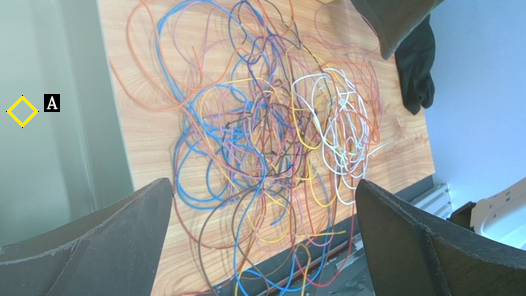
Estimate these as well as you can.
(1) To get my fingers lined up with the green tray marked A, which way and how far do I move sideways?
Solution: Left: 156 millimeters
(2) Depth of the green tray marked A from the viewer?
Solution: 215 millimeters
